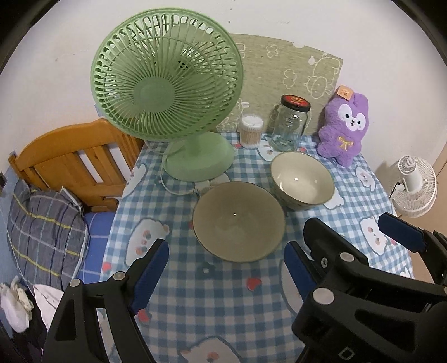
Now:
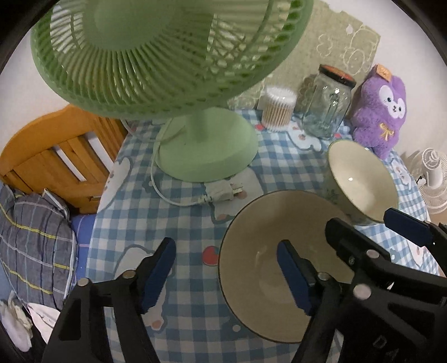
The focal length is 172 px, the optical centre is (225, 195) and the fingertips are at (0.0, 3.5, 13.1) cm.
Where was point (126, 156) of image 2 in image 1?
[143, 163]
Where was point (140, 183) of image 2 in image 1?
[153, 181]
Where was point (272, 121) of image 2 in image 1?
[246, 141]
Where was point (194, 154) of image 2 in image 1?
[189, 164]
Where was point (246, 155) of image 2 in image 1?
[224, 165]
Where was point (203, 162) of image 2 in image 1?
[194, 169]
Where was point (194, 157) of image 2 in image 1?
[189, 165]
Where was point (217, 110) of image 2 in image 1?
[207, 134]
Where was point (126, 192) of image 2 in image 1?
[142, 186]
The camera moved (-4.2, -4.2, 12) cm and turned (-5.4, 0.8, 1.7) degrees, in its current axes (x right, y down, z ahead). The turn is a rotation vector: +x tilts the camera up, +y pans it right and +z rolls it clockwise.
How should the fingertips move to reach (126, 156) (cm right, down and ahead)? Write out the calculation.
Same point in image 1: (143, 163)
Lens distortion: too large to triangulate
Estimated depth ≈ 25.7 cm
Right of the camera ≈ -17.1 cm
Down from the camera ≈ -6.7 cm
Offset = (right, down, depth) − fingertips = (-17.1, -6.7, 25.7) − (0.0, 3.5, 13.1) = (-17.1, -10.2, 12.6) cm
Would closing now pinch that exact spot? no
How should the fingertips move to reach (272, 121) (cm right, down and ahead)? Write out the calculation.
Same point in image 1: (246, 141)
Lens distortion: too large to triangulate
Estimated depth ≈ 28.2 cm
Right of the camera ≈ 8.4 cm
Down from the camera ≈ -13.3 cm
Offset = (right, down, depth) − fingertips = (8.4, -13.3, 28.2) − (0.0, 3.5, 13.1) = (8.4, -16.8, 15.1) cm
Would closing now pinch that exact spot? no
